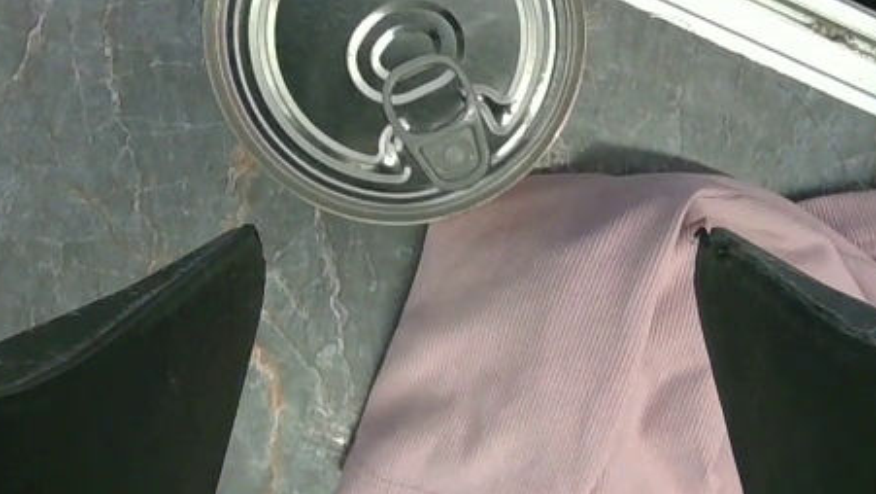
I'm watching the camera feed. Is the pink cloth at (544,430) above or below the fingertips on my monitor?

below

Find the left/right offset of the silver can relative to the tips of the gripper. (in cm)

1.8 to the left

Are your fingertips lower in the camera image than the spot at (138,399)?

no

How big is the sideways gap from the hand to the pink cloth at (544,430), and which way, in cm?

2.1 to the right

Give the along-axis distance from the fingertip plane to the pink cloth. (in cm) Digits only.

0.9

